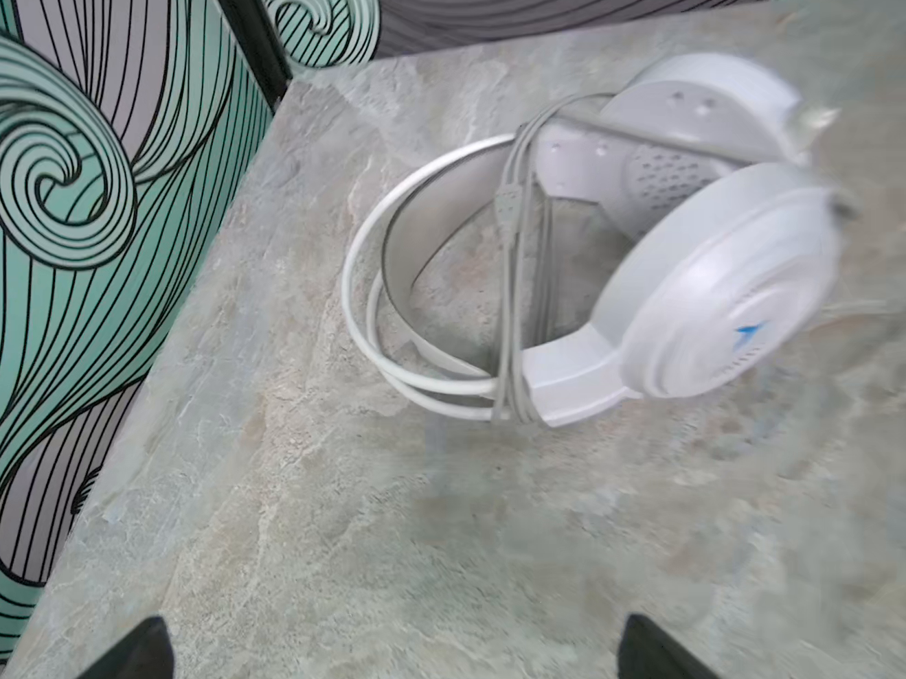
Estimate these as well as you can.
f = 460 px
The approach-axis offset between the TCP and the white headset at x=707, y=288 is 0.094 m.
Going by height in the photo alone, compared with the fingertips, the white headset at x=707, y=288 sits higher.
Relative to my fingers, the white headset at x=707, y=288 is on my right.
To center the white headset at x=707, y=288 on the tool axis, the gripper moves 0.112 m to the right and 0.039 m up.
